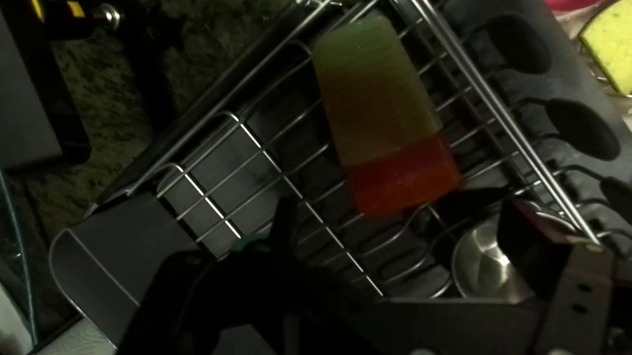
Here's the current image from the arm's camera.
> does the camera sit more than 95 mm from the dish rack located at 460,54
yes
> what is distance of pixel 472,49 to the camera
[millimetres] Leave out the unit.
297
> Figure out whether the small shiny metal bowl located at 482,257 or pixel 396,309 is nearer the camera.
pixel 396,309
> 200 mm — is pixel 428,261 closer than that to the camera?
no
